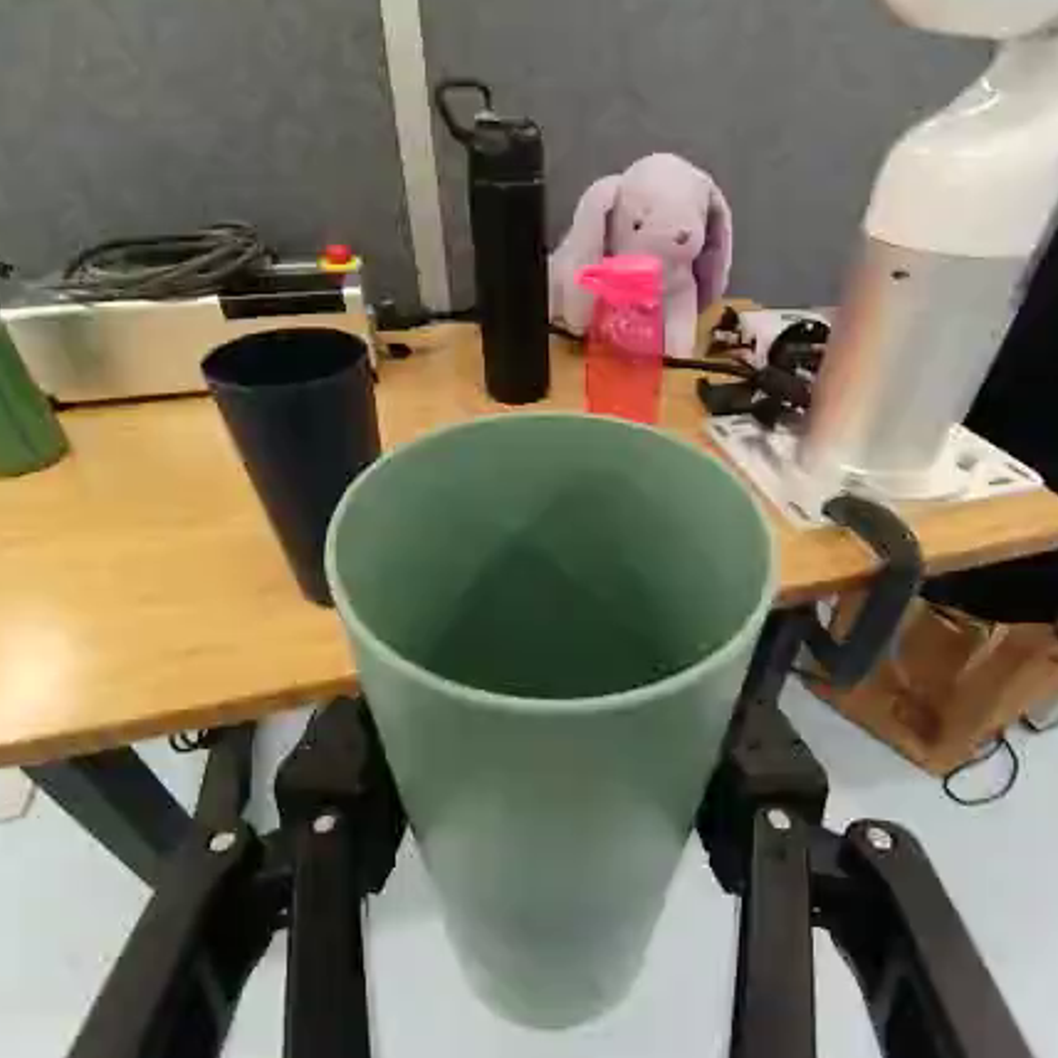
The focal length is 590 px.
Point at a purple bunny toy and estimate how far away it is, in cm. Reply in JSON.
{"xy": [663, 226], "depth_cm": 62.9}
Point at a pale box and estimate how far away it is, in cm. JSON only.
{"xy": [127, 352], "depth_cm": 59.7}
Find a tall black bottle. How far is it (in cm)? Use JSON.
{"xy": [505, 273], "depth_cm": 56.0}
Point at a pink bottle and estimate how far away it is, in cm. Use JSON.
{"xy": [626, 357], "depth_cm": 49.8}
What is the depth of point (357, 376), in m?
0.325
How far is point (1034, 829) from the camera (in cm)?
100.2
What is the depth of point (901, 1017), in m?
0.099
